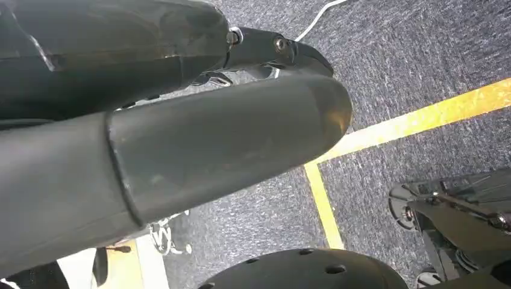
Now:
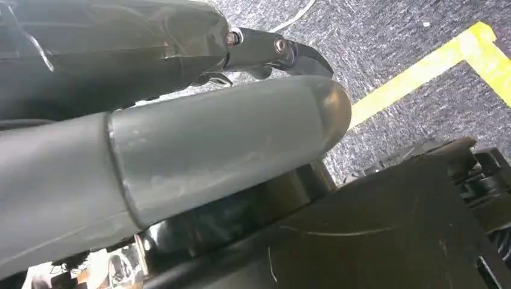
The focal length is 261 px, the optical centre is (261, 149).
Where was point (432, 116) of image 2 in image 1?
out of view
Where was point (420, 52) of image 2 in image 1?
out of view
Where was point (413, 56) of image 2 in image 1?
out of view
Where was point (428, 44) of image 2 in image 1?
out of view
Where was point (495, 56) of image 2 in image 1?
out of view
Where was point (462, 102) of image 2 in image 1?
out of view
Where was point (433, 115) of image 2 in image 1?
out of view
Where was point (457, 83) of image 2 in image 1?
out of view
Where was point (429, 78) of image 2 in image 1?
out of view
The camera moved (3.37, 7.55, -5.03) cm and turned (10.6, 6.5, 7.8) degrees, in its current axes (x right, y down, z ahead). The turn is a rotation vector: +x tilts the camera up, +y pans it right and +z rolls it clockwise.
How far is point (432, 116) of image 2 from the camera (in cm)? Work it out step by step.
In image 1: out of view, so can't triangulate
Depth by eye ~ 48.0 cm
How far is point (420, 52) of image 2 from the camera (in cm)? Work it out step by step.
In image 1: out of view, so can't triangulate
Depth by eye ~ 48.3 cm
